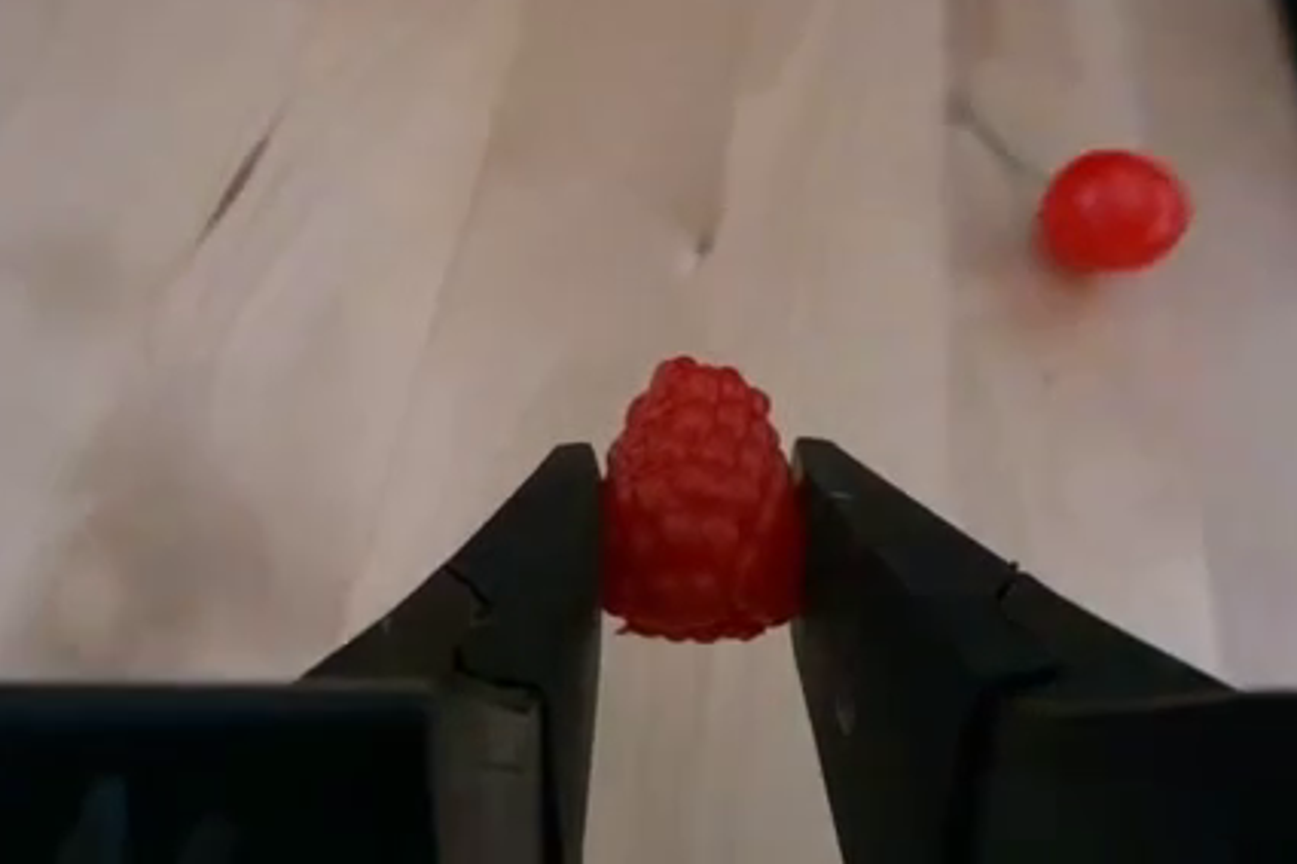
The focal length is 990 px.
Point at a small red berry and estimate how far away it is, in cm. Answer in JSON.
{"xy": [700, 502], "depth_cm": 9.0}
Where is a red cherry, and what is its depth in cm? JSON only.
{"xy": [1112, 218], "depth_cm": 18.6}
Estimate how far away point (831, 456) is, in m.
0.10
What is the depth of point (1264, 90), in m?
0.24
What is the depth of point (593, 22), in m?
0.21
